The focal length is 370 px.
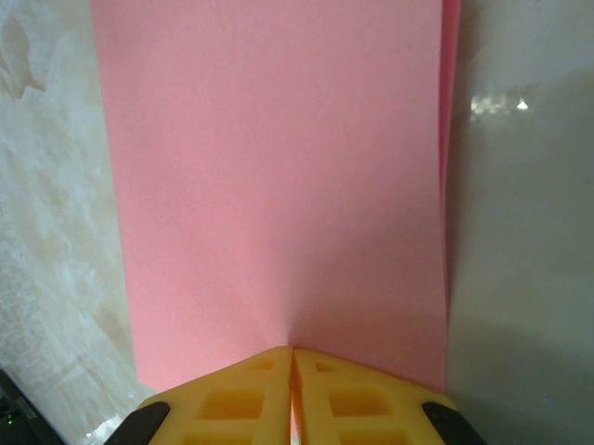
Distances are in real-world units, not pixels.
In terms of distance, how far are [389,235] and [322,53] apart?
0.110 feet

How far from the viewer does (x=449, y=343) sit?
0.06 metres

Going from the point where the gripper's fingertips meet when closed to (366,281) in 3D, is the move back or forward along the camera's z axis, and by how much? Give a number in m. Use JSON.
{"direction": "back", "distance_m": 0.023}

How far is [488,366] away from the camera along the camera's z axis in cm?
6.1

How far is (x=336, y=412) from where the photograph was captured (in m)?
0.07

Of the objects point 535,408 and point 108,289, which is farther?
point 108,289

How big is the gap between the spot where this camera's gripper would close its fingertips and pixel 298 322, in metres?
0.02

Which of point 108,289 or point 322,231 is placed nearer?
point 322,231

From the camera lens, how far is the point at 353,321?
7.5 cm

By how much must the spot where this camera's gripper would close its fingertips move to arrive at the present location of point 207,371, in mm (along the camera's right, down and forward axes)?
(-30, 11, 24)

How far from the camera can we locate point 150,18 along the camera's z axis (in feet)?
0.28

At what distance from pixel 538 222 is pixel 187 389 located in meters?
0.07

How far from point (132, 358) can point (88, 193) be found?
0.07m

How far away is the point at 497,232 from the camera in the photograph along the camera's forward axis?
0.05 metres

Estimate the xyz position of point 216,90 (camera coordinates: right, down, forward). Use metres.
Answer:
(-0.018, -0.030, 0.080)

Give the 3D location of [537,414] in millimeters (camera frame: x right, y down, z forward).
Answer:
(39, 31, 58)

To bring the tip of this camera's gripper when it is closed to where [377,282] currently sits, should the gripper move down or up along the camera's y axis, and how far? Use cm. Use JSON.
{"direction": "up", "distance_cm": 2.5}

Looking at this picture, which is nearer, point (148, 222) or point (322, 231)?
point (322, 231)

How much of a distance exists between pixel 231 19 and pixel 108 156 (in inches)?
2.73

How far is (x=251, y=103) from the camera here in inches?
2.95

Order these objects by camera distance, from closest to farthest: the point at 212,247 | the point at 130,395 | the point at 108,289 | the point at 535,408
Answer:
1. the point at 535,408
2. the point at 212,247
3. the point at 108,289
4. the point at 130,395

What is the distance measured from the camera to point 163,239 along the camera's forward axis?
11.1cm

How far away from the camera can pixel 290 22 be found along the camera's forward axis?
0.06 metres

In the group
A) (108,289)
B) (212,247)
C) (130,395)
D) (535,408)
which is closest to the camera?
(535,408)

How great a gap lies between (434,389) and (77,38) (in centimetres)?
13.4

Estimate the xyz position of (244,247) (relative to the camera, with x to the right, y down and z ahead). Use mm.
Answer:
(-13, 5, 89)
